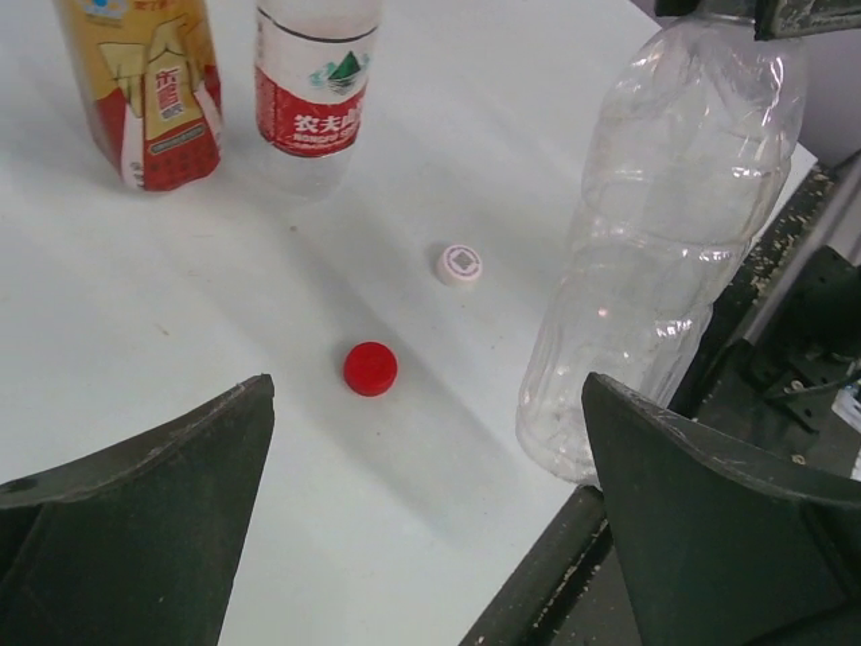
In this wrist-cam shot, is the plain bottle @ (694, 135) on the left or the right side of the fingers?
right
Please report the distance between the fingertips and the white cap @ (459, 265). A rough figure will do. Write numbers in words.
twenty-two centimetres
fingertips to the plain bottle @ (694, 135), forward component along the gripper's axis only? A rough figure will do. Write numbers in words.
six centimetres
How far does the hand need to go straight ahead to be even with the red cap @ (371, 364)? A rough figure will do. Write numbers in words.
ten centimetres
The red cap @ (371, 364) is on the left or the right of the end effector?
left
